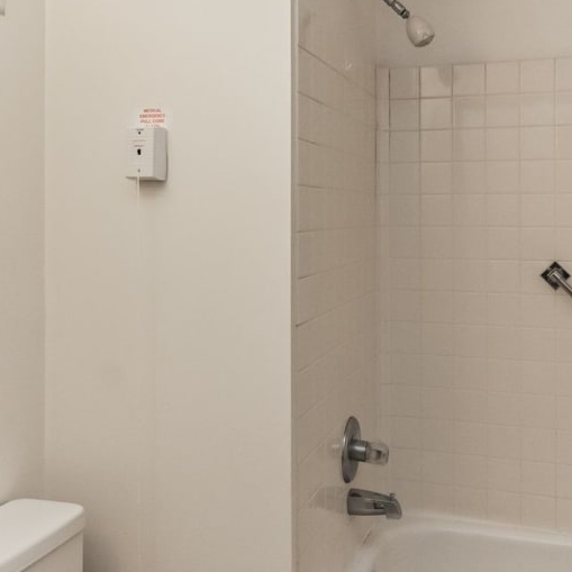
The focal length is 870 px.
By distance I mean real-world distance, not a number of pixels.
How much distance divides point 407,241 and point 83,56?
1.22 m

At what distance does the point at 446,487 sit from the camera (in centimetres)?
273

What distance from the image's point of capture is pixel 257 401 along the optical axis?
183cm

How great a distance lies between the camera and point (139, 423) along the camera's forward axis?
75.6 inches

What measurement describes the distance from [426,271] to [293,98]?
1066 millimetres

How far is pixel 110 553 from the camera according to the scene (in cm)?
195

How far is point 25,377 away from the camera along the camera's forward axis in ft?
6.26

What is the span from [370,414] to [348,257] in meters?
0.56

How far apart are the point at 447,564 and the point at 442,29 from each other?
1.61m

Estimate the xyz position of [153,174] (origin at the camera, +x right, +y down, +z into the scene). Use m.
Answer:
(-0.28, -0.24, 1.83)

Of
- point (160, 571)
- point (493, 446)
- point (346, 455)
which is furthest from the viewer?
point (493, 446)

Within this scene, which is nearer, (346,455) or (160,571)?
(160,571)

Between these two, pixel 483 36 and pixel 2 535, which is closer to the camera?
pixel 2 535

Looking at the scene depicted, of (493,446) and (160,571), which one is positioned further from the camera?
(493,446)

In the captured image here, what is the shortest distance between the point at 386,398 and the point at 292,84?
4.23ft

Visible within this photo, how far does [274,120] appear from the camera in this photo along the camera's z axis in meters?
1.79

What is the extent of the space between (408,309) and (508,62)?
2.62ft

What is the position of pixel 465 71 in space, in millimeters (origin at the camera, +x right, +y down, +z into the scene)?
(539, -649, 2649)

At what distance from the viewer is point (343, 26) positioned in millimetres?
2266

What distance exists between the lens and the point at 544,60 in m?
2.59

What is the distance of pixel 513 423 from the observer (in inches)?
105

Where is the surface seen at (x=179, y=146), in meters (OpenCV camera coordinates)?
(-0.23, -0.30, 1.87)

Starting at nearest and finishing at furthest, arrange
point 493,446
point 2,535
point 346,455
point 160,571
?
point 2,535 < point 160,571 < point 346,455 < point 493,446
